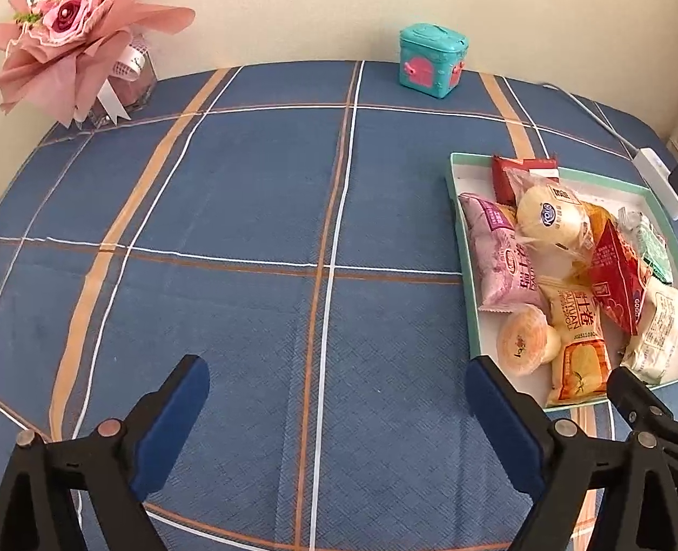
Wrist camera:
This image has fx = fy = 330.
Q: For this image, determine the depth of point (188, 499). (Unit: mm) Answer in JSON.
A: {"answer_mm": 175}
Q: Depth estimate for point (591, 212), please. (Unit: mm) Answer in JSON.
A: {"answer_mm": 236}
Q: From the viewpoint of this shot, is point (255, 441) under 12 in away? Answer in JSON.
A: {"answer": true}
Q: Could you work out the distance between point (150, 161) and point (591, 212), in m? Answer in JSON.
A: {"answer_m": 0.485}
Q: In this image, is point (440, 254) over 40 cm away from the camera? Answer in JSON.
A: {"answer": false}
